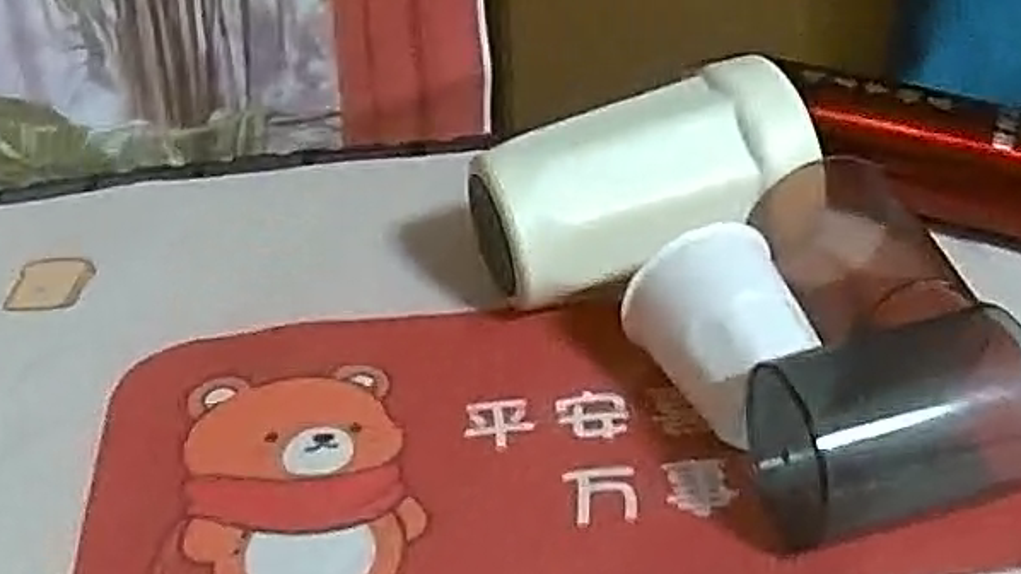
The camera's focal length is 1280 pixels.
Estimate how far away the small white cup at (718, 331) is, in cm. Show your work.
Actual size ≈ 5.4 cm
Edge pixels: (670, 376), (779, 276)
Size in the image = sqrt((779 - 670)^2 + (376 - 276)^2) = 148 px
Depth = focal length * actual size / size in the image = 1280 * 5.4 / 148 = 46.7 cm
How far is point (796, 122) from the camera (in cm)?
49.7
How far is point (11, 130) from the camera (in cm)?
78.0
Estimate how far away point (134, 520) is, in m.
0.448
